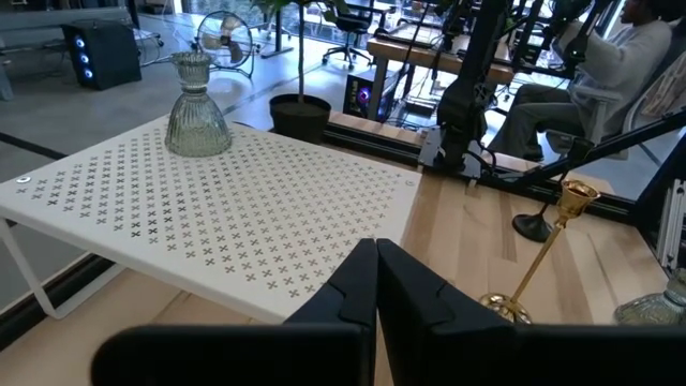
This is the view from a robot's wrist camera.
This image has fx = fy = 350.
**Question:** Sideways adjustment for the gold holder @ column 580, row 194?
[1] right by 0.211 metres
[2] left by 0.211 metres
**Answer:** 1

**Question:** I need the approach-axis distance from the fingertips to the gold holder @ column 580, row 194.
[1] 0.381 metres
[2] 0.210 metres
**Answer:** 2

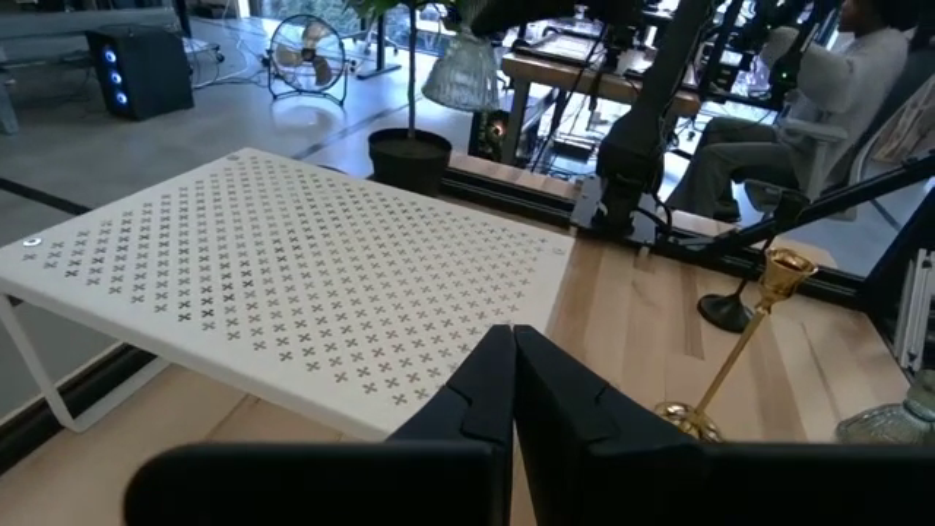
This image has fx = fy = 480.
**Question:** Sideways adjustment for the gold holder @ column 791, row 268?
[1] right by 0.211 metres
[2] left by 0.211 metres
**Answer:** 1

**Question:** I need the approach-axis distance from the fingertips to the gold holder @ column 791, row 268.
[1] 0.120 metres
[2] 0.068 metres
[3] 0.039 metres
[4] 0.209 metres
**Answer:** 4

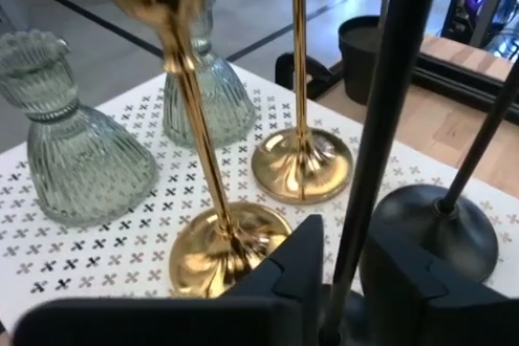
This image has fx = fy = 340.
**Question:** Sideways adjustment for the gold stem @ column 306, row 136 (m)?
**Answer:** Left by 0.013 metres

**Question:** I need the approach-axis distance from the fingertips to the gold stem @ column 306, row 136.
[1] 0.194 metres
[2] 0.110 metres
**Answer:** 2

